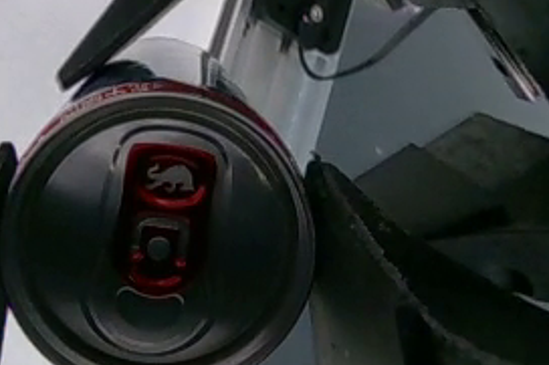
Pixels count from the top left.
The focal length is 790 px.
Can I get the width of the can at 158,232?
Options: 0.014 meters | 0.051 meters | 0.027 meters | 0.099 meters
0.051 meters
